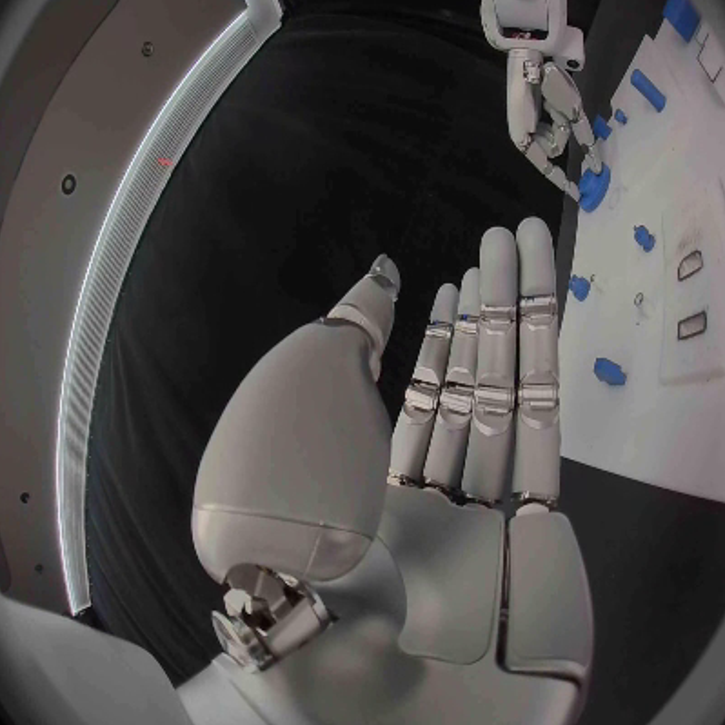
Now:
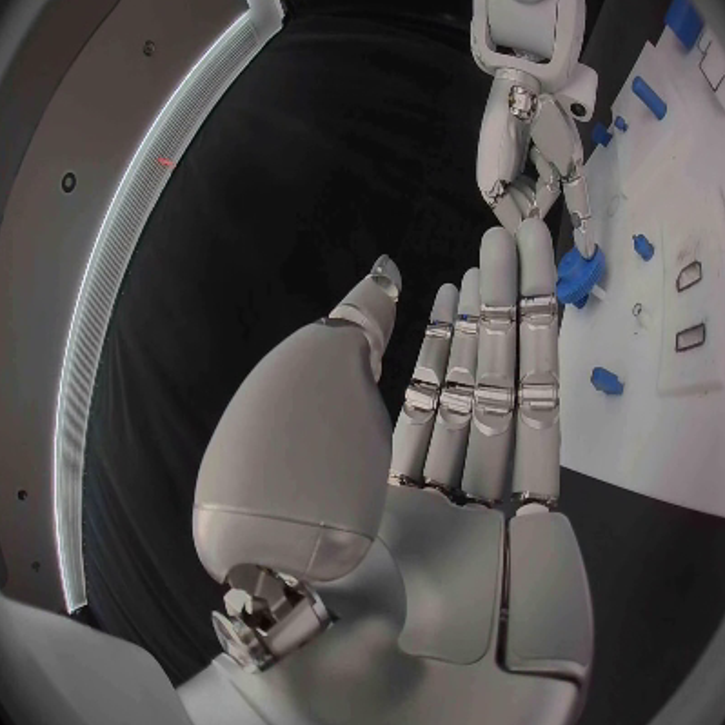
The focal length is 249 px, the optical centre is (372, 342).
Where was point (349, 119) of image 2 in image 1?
[349, 117]
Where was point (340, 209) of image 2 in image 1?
[341, 207]
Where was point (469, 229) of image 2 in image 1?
[470, 227]
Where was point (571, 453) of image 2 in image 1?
[574, 445]
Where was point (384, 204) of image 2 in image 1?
[384, 201]
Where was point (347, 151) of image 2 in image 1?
[348, 149]
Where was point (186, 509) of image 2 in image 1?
[187, 509]
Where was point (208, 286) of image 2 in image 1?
[209, 285]
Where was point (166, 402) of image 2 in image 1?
[167, 402]
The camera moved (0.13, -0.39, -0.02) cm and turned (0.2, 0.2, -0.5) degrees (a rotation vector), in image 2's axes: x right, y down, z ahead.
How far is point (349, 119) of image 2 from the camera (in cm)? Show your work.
Same point in image 1: (349, 117)
Lens distortion: too large to triangulate
Estimated depth ≈ 70.2 cm
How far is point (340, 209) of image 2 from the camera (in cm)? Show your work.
Same point in image 1: (341, 207)
Lens distortion: too large to triangulate
Estimated depth ≈ 66.5 cm
